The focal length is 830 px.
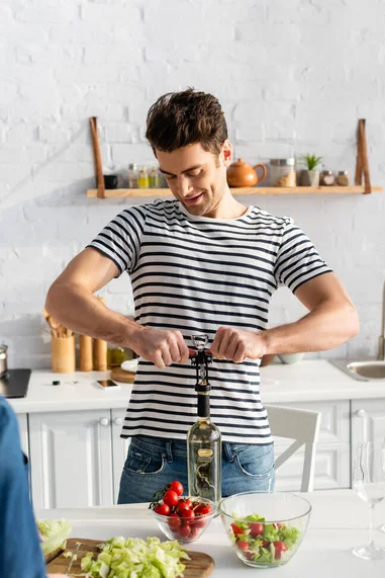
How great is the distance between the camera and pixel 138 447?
2108 millimetres

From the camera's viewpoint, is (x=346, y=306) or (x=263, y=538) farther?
(x=346, y=306)

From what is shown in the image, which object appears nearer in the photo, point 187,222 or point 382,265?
point 187,222

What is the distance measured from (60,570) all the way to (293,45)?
9.53 ft

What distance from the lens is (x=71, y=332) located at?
3739mm

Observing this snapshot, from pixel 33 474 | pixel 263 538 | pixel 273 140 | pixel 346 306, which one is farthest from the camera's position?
pixel 273 140

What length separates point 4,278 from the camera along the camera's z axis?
3792 mm

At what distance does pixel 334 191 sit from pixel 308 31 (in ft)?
2.48

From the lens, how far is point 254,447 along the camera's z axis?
2.08m

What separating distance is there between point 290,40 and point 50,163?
1.24 meters

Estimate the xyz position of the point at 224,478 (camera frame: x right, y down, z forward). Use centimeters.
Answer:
(8, 47, 207)

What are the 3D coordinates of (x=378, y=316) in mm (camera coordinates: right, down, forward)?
(901, 132, 4042)

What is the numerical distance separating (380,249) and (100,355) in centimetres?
143

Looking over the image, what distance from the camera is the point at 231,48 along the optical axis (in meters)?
3.82

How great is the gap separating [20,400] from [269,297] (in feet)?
4.70

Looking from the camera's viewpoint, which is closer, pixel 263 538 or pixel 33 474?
pixel 263 538

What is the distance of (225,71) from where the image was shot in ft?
12.6

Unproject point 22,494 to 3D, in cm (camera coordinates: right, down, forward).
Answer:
(-18, 22, 89)

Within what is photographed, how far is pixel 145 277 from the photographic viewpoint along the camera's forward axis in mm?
2174

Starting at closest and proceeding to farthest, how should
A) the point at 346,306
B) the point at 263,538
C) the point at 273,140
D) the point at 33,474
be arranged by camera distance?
the point at 263,538 → the point at 346,306 → the point at 33,474 → the point at 273,140

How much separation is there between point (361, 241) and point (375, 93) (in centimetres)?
70

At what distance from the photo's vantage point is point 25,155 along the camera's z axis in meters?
3.75

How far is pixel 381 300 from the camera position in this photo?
4.04 meters
